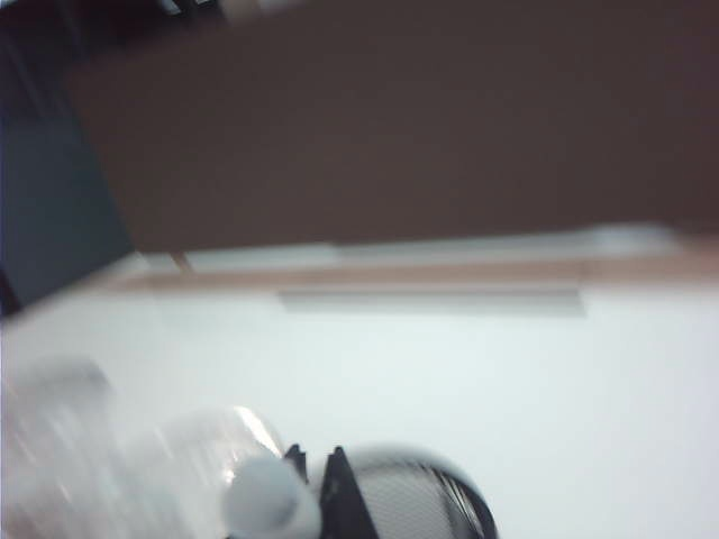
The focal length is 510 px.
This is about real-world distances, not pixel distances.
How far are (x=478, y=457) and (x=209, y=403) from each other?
263 mm

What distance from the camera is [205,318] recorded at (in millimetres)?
691

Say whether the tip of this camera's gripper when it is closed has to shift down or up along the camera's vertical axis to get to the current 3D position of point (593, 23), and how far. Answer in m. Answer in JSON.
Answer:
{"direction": "up", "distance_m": 0.277}

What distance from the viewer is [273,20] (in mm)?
636

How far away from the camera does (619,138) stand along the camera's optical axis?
53.9 cm

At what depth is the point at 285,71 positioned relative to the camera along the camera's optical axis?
66.0 centimetres

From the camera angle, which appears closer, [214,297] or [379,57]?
[379,57]

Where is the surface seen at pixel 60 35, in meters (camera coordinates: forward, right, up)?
(2.927, -1.751, 1.332)

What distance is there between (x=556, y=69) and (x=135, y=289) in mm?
735

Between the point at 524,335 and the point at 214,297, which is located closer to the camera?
the point at 524,335

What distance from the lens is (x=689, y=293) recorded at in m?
0.477

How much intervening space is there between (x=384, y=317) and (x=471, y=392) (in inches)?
6.91

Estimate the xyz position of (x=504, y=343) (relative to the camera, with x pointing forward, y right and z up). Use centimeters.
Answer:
(46.9, 12.8, -6.9)

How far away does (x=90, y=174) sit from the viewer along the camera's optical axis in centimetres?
306.2

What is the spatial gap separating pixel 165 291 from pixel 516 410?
635mm

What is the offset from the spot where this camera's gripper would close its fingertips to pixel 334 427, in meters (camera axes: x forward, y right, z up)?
(0.315, -0.017, -0.091)

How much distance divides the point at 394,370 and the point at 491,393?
0.096 m

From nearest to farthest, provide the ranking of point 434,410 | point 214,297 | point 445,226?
point 434,410, point 445,226, point 214,297

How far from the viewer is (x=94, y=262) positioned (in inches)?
120.64

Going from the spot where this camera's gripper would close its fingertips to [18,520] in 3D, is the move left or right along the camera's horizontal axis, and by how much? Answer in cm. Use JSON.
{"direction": "left", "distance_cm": 16.8}

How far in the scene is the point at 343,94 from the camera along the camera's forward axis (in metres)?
0.643

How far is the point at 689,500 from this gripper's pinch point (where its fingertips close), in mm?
281

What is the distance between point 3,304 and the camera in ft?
8.507

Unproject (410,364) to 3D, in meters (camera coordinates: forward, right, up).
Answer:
(0.470, 0.041, -0.089)

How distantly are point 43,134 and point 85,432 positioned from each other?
10.295 ft

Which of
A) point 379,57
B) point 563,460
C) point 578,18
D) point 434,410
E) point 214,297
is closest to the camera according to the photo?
point 563,460
